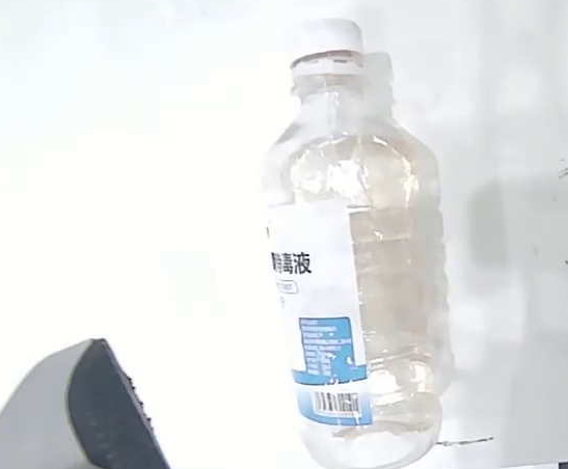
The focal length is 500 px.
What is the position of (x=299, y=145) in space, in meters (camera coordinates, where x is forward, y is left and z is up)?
(0.206, -0.007, 0.033)

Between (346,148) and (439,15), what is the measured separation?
0.084 metres

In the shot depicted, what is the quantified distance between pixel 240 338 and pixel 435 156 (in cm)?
13.9

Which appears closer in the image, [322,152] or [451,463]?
[322,152]

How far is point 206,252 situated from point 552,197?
0.176 m

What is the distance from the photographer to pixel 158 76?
277 millimetres

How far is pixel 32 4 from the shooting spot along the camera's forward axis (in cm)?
29.4

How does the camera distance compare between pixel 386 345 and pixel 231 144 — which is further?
pixel 231 144

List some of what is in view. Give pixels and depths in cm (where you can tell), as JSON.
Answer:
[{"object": "white table", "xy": [37, 62], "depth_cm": 29.6}, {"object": "clear plastic bottle", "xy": [356, 259]}]

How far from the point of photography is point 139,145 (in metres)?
0.284

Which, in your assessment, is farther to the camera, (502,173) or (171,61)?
(171,61)

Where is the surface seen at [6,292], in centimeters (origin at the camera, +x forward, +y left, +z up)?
(31.8, 16.3, -3.5)

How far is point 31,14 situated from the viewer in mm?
295

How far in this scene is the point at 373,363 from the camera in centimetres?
19.0

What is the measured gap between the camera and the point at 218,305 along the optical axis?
27.8 centimetres

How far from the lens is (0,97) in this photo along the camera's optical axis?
30.5cm

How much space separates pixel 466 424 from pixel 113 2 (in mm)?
275

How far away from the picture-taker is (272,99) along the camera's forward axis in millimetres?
260
